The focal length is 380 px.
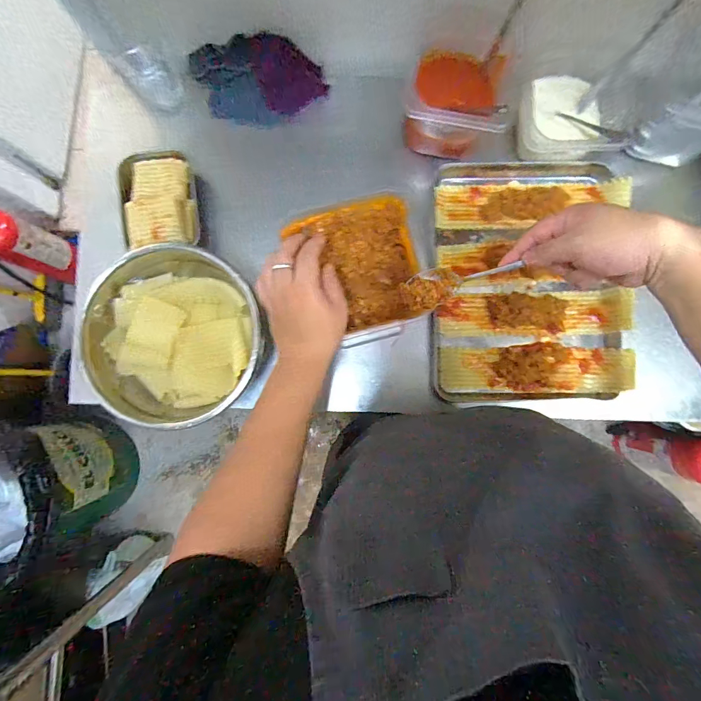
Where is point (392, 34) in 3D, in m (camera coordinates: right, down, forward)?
(0.066, -0.494, 0.601)

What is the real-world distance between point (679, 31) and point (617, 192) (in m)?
0.210

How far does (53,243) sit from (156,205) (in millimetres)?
766

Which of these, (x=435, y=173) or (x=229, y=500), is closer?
(x=229, y=500)

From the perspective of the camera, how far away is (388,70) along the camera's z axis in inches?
24.89

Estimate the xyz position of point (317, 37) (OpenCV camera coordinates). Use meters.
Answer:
(-0.054, -0.509, 0.623)

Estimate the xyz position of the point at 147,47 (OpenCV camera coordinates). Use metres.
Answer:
(-0.315, -0.469, 0.594)

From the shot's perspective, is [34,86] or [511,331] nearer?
[511,331]

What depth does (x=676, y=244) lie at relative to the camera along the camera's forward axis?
321 millimetres

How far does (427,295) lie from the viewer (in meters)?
0.447

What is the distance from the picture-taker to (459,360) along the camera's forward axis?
64.9 centimetres

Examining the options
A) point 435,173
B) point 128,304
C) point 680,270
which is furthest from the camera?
point 435,173

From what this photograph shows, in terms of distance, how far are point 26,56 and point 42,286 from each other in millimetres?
705

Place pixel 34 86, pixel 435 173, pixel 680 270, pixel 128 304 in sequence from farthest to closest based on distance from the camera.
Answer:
pixel 34 86
pixel 435 173
pixel 128 304
pixel 680 270

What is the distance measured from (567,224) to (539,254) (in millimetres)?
36

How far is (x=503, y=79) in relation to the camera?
59.3 cm

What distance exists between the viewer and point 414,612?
21.3 centimetres

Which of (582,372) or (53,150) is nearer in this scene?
(582,372)

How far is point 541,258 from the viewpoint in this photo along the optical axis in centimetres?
40.0

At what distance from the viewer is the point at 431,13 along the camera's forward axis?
22.29 inches

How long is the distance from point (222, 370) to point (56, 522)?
2.504 ft

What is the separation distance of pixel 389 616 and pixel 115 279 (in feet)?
1.948

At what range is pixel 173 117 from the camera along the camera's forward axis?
66.6cm
